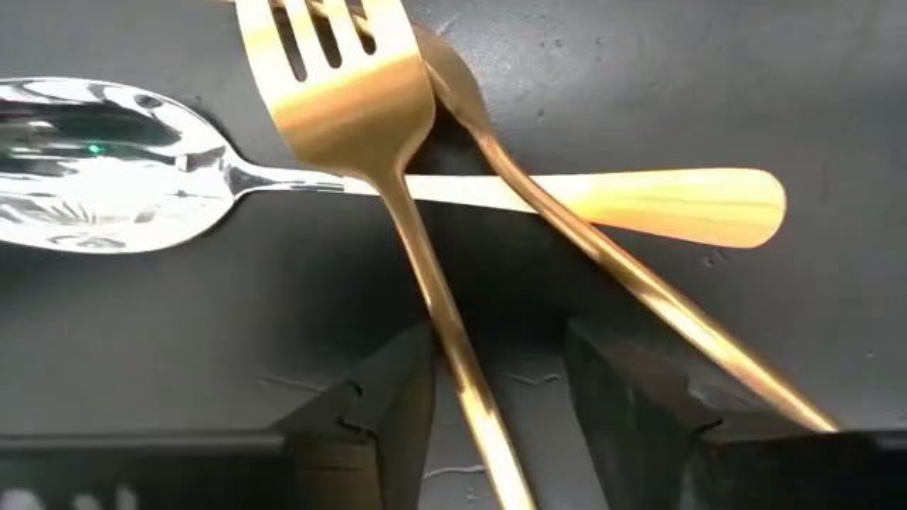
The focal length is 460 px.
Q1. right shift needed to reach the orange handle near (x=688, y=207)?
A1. yes

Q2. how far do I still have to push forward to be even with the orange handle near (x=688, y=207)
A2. about 0.008 metres

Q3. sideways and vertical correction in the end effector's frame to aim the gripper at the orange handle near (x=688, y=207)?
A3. right 0.043 metres, up 0.030 metres

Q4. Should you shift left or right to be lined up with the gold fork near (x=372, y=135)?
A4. left

